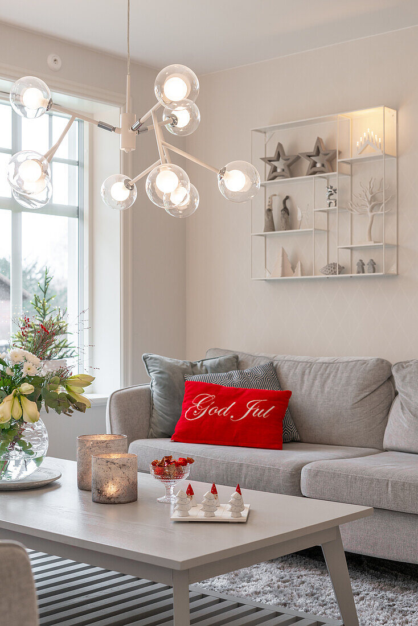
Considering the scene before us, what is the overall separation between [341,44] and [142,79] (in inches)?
52.6

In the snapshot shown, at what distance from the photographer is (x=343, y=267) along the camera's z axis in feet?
13.8

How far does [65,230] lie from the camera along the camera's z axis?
478 centimetres

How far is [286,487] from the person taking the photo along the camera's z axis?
314 centimetres

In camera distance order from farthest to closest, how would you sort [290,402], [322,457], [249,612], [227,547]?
[290,402] > [322,457] > [249,612] > [227,547]

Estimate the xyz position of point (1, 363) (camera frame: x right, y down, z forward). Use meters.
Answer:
(-0.68, 0.17, 2.40)

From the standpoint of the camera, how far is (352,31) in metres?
4.10

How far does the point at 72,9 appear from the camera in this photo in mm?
3887

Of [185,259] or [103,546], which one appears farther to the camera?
[185,259]

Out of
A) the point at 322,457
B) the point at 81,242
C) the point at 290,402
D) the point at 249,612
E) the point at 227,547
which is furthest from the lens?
the point at 81,242

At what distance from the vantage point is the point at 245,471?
3258 mm

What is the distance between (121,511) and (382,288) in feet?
7.91

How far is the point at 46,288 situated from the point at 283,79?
1.98 metres

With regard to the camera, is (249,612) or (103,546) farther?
(249,612)

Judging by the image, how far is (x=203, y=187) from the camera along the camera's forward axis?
16.4ft

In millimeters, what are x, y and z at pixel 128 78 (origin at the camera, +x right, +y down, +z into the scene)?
(-293, -854, 2643)

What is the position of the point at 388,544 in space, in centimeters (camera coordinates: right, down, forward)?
(70, 91, 286)

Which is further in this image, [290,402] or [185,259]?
[185,259]

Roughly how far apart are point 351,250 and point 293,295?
482 millimetres

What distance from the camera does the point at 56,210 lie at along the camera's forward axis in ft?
15.4

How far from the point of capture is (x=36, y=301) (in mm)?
4551

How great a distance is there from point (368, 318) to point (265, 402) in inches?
35.2

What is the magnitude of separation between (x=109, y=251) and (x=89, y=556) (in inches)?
120
